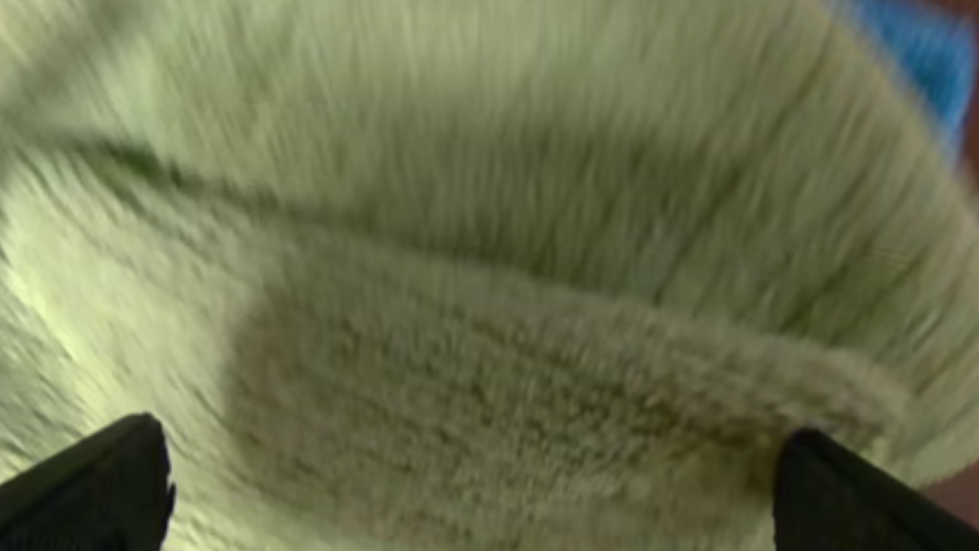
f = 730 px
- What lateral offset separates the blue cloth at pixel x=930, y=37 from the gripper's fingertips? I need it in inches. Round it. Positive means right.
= 3
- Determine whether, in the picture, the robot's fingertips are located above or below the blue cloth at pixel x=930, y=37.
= below
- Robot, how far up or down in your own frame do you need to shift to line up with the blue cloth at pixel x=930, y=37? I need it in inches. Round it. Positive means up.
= 2
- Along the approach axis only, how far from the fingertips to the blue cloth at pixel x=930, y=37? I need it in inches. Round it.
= 2
